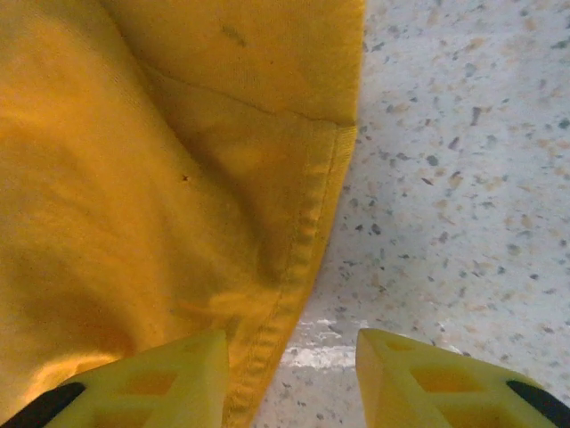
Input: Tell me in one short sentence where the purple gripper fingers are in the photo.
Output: The gripper fingers at the bottom of the photo are yellow with black parts, not purple.
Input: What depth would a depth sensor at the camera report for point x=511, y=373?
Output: 6.6 cm.
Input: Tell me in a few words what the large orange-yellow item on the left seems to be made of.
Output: Woven fabric
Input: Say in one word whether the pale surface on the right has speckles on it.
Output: Yes
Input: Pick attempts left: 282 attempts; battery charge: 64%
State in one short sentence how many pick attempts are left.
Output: There are 282 pick attempts left.
